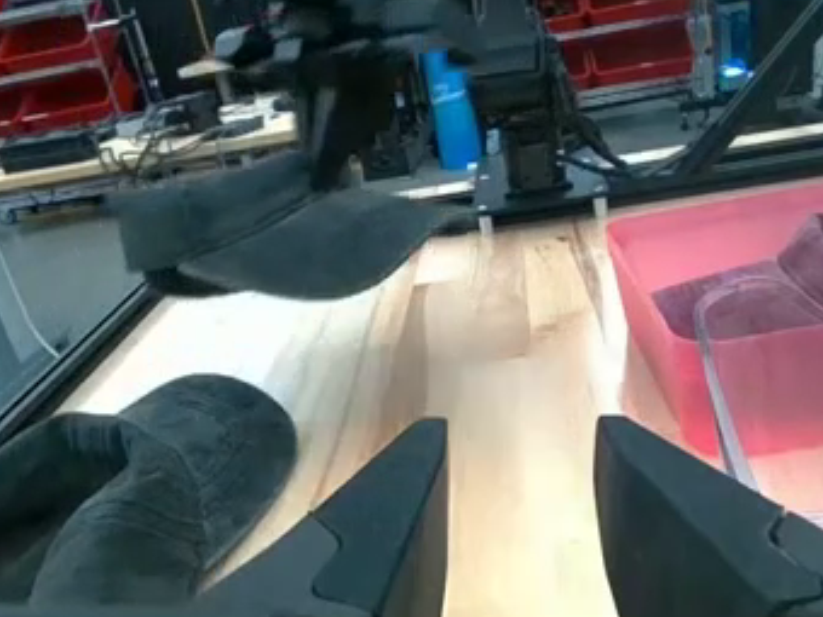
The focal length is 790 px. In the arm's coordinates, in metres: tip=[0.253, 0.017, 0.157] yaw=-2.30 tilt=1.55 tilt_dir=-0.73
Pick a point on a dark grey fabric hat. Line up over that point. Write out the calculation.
Dark grey fabric hat: pixel (240, 231)
Where the gripper would land: below the image
Gap right in the image ≈ -0.134 m
Gap up in the image ≈ 0.320 m
Image right, in the arm's axes = (cos(yaw), sin(yaw)) = (cos(-2.30), sin(-2.30)) = (-0.666, -0.746)
Image up, in the arm's axes = (-sin(yaw), cos(yaw)) = (0.746, -0.666)
Move = gap right × image right + gap up × image up = -0.134 × (-0.666, -0.746) + 0.320 × (0.746, -0.666) = (0.328, -0.113) m
Goal = tip + move = (0.253, 0.017) + (0.328, -0.113) = (0.581, -0.096) m
Distance to move = √(0.328² + (-0.113)²) = 0.347 m
Lined up to begin with (within 0.02 m)? 0.347 ≥ 0.02, so no
